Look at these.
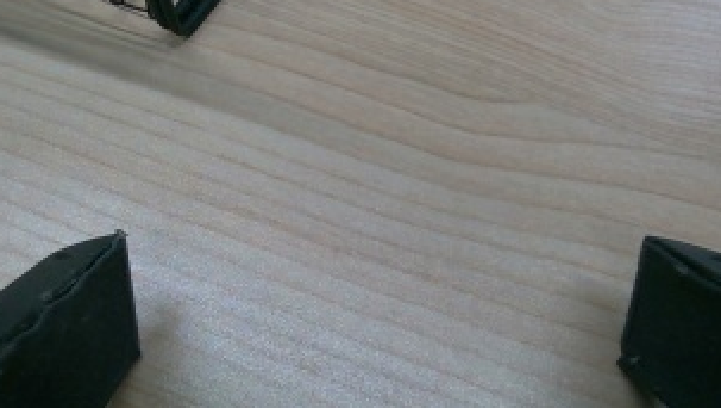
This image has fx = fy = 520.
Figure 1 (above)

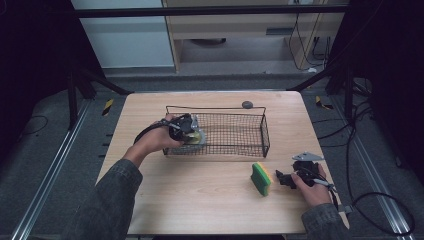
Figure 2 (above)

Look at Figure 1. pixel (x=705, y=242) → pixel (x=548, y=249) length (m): 0.03
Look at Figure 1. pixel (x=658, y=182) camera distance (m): 0.12
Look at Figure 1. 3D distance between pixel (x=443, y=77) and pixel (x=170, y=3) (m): 0.07
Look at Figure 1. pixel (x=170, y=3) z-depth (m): 0.12
